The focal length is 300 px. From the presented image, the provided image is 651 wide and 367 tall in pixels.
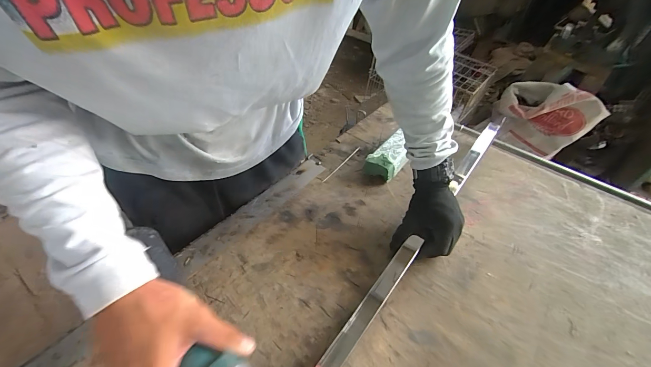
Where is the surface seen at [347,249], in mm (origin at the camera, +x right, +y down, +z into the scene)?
(38, 111, 507)

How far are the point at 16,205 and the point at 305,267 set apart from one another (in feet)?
1.13

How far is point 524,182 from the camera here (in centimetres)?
65.8

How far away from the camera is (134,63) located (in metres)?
0.23

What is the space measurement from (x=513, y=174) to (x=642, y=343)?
34.6 centimetres

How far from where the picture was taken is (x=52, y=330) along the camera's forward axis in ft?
2.97

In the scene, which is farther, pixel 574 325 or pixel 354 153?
pixel 354 153

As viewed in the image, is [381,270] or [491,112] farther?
[491,112]

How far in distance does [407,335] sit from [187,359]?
28.7 cm

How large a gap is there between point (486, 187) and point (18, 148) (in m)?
0.71

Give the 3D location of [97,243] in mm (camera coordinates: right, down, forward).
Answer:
(-192, 51, 255)

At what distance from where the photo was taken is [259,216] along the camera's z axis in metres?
0.55

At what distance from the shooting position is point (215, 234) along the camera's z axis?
517mm

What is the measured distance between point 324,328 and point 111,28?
404 mm

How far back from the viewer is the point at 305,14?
0.27 metres

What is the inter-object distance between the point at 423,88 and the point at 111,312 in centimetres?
43.0

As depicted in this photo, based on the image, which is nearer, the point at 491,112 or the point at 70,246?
the point at 70,246

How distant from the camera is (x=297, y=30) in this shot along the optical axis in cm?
27.8

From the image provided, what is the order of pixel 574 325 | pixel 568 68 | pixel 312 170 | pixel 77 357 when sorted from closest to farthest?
pixel 77 357
pixel 574 325
pixel 312 170
pixel 568 68

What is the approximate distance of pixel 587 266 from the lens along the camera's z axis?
20.68 inches

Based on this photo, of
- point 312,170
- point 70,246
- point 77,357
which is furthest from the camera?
point 312,170

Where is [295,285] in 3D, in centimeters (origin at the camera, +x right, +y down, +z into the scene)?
(-4.6, 15.5, 46.3)

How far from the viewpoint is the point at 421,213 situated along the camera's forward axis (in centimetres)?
49.9
